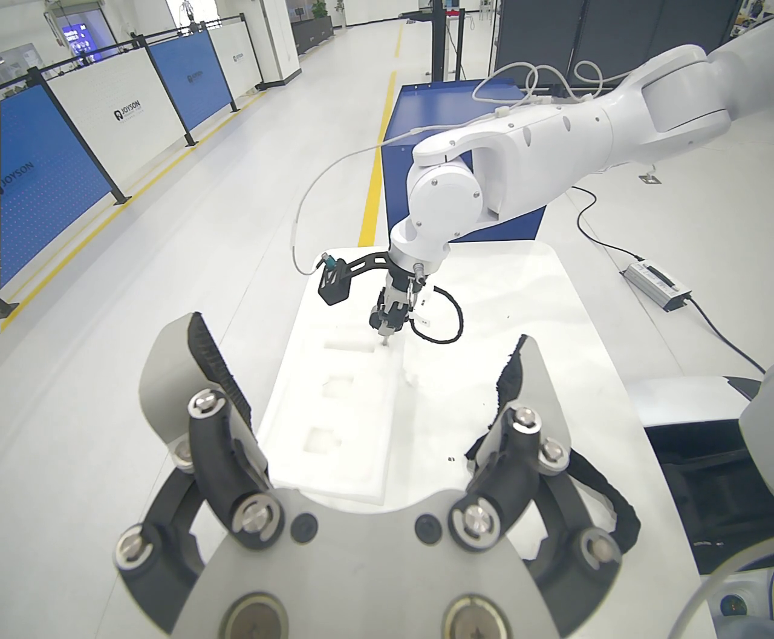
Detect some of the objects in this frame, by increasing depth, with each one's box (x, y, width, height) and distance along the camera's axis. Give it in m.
1. white foam tray: [258, 270, 145, 235]; 0.443 m
2. blue barrier panel: [381, 79, 164, 163]; 0.902 m
3. silver power adapter: [622, 260, 70, 52]; 1.210 m
4. white barrier panel: [49, 49, 135, 137]; 2.588 m
5. blue barrier panel: [150, 32, 81, 98]; 3.348 m
6. white barrier panel: [209, 21, 53, 77]; 4.114 m
7. green potted plant: [312, 0, 16, 19]; 5.472 m
8. white barrier panel: [345, 0, 81, 25]; 5.791 m

